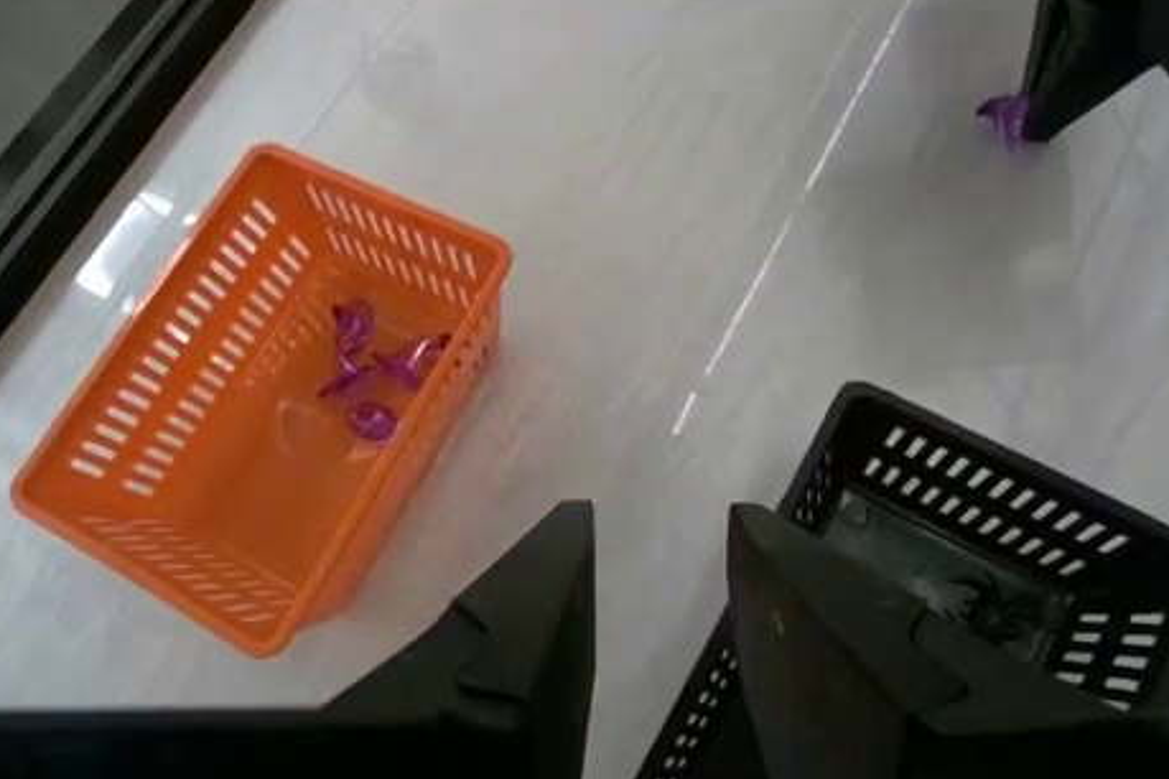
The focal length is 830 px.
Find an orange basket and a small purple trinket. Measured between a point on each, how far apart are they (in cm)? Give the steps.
Orange basket: pixel (205, 477), depth ≈ 32.1 cm
Small purple trinket: pixel (373, 423), depth ≈ 31.8 cm
Gap across the image ≈ 7.0 cm
Depth gap = 32.1 - 31.8 = 0.3 cm
Distance = sqrt(gap across the image^2 + depth gap^2) = sqrt(7.0^2 + 0.3^2) = 7.0 cm
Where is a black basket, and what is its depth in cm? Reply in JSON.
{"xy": [1035, 525], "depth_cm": 25.5}
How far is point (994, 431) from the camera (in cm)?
29.6
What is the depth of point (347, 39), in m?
0.390
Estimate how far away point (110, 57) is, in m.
1.574
